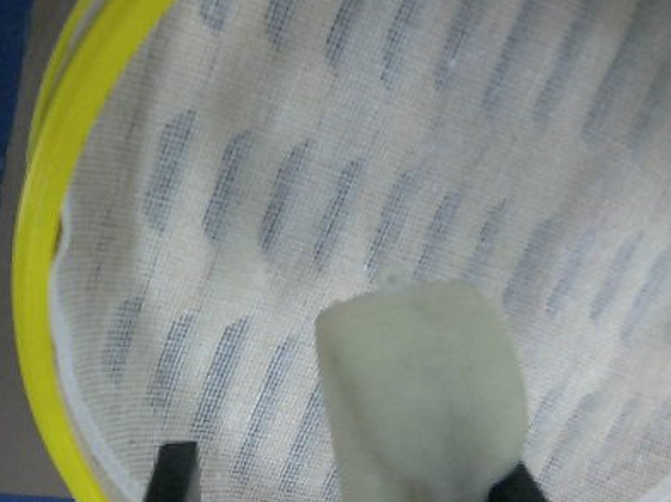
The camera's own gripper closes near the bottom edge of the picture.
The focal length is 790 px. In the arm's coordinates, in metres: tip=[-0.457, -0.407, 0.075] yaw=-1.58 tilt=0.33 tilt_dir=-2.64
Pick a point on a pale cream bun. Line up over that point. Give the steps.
Pale cream bun: pixel (422, 410)
Spot straight below the gripper: (333, 484)
Offset right in the picture: about 0.014 m
Offset up in the picture: about 0.025 m
Picture right, in the arm's axes = (cos(yaw), sin(yaw)) = (cos(-1.58), sin(-1.58)) = (-0.009, -1.000)
Picture up, in the arm's axes = (-sin(yaw), cos(yaw)) = (1.000, -0.009)
Move = offset right * picture right + offset up * picture up = 0.014 * (-0.009, -1.000) + 0.025 * (1.000, -0.009) = (0.025, -0.014) m
Target = tip + move = (-0.457, -0.407) + (0.025, -0.014) = (-0.432, -0.421) m
Length of the move = sqrt(0.025^2 + (-0.014)^2) = 0.029 m
Lined up before the move (within 0.02 m)? 0.029 >= 0.02, so no
